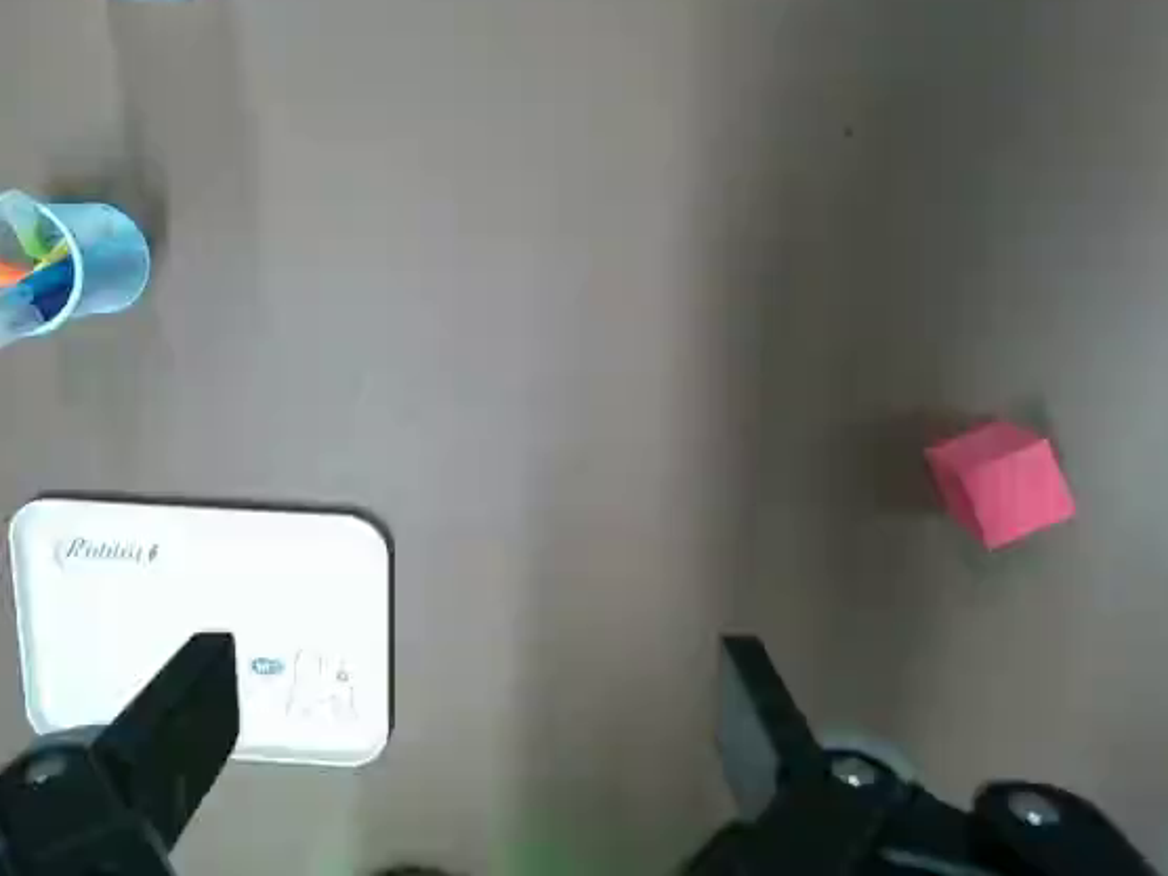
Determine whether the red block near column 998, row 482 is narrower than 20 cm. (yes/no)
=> Yes.
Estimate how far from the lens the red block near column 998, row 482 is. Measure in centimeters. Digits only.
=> 55.3
